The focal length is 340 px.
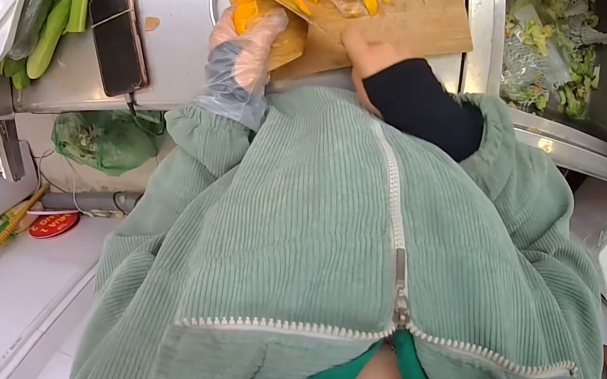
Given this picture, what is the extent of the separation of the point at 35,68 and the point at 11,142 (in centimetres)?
18.1

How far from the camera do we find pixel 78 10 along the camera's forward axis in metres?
0.357

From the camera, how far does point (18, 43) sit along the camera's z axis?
0.317 metres

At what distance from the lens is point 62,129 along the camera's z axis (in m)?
1.035

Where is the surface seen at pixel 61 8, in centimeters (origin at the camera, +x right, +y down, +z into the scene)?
(-34.6, -28.4, 34.9)

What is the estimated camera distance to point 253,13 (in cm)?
32.5

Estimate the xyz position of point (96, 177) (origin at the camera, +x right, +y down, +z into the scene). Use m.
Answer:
(-1.073, -0.070, 1.509)

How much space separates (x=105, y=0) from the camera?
41.2 centimetres

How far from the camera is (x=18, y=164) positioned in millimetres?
482

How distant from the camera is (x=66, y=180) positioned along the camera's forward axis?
150.6 centimetres

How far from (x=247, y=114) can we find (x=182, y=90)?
0.531 ft

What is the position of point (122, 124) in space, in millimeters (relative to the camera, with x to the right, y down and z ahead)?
(-701, -264, 1163)

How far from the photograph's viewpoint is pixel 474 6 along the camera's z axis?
1.187ft

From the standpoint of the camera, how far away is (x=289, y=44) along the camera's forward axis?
0.338m
